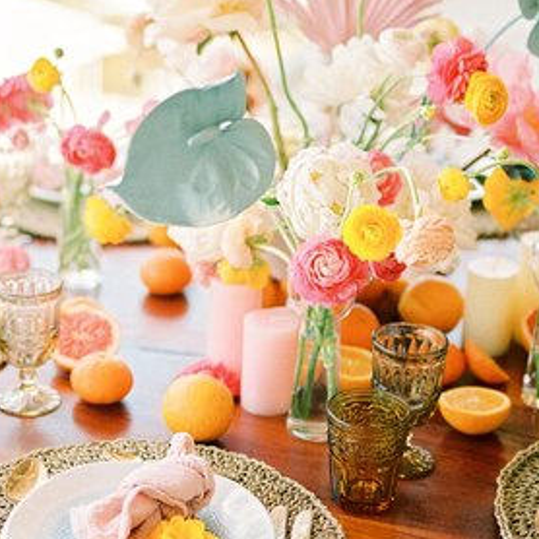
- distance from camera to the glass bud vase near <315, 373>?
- Maybe 7.5 ft.
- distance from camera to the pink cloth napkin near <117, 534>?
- Maybe 6.4 ft.
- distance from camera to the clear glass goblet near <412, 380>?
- Maybe 7.2 ft.
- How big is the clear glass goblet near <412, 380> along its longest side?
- Looks like 0.5 ft.
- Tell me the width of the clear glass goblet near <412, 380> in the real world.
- My estimate is 0.2 ft.
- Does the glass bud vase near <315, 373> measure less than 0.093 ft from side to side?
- No
